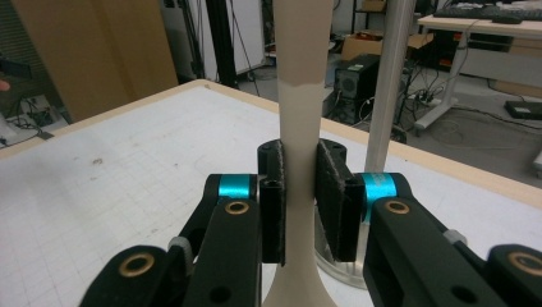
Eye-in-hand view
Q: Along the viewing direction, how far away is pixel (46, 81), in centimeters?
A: Roughly 210.1 centimeters from the viewpoint.
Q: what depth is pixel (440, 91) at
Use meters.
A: Roughly 2.012 meters from the viewpoint.
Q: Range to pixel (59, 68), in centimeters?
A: Estimated at 164.8 centimeters.
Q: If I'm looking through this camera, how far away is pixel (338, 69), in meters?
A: Its depth is about 1.721 meters.
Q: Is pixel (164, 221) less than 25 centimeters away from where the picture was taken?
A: no
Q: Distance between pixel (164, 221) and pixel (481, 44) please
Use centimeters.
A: 200.7 centimeters
